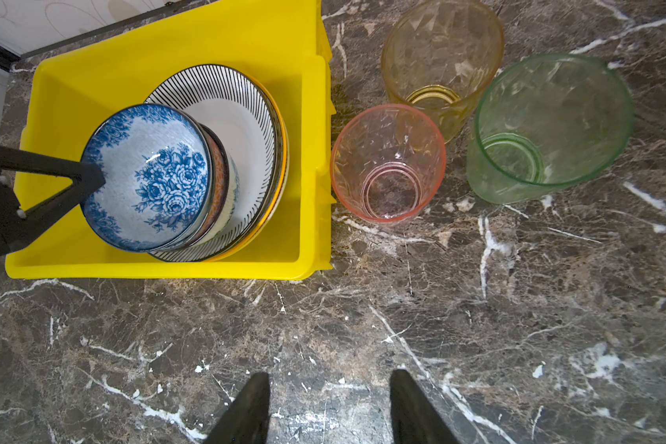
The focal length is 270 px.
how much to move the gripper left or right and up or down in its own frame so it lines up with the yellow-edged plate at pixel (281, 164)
4.4 cm left / 2.7 cm up.
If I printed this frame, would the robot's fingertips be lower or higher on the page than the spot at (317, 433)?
Higher.
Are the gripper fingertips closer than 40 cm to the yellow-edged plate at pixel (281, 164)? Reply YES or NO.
YES.
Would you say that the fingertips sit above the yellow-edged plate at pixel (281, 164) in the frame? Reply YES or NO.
NO.
